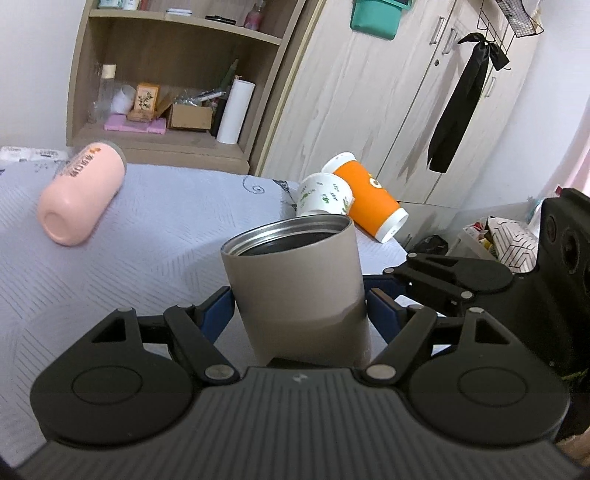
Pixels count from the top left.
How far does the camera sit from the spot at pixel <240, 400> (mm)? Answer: 50 mm
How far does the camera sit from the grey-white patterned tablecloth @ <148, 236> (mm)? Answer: 240 mm
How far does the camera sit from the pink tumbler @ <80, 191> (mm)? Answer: 174 mm
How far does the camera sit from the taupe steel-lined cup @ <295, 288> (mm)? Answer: 115 mm
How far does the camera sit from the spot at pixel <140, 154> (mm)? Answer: 552 mm
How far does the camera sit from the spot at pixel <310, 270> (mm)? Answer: 114 mm
